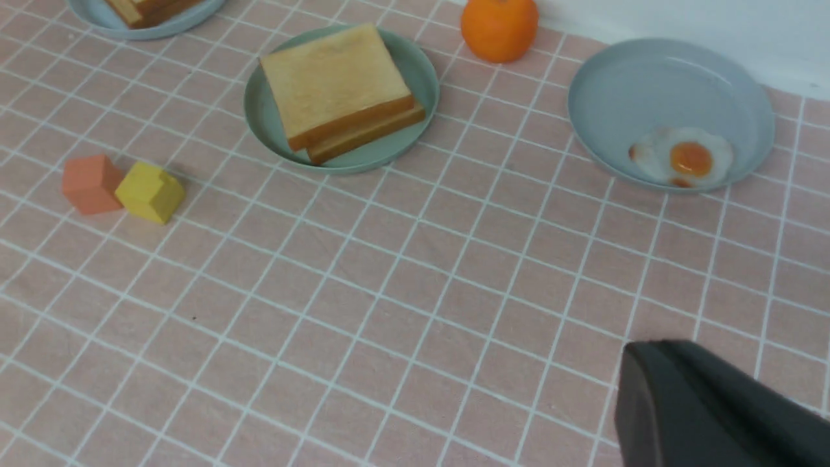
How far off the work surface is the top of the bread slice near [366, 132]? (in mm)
20 millimeters
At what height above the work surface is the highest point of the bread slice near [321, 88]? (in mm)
50 millimeters
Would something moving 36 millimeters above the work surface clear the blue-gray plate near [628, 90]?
yes
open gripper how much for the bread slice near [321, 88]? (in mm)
113 millimeters
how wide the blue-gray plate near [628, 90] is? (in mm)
185 millimeters
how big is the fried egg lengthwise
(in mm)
91 millimeters
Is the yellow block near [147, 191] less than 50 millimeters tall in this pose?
yes
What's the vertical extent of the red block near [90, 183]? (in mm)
37 millimeters
